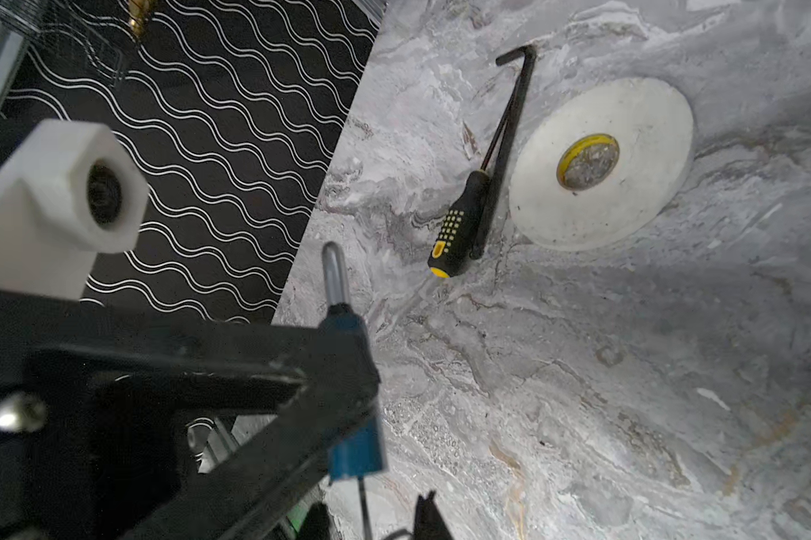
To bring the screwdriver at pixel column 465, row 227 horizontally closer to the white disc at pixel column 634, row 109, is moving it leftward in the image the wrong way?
yes
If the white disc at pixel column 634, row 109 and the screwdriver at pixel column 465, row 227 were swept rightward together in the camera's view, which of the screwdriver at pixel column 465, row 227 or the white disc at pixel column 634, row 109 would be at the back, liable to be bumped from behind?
the screwdriver
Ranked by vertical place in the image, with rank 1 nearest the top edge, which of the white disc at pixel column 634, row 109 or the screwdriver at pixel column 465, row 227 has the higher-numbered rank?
the screwdriver
